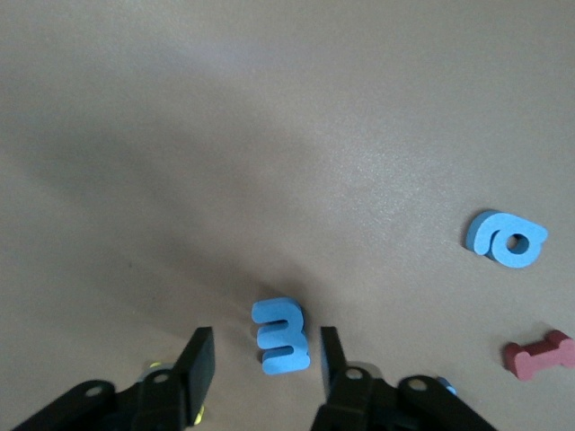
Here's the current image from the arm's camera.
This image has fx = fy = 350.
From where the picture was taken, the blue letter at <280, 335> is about 167 mm away.
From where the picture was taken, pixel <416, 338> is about 177 mm away.
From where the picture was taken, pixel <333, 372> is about 119 mm away.
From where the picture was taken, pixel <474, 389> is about 182 mm away.
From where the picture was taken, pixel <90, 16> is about 148 mm away.
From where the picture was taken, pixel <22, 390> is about 176 mm away.
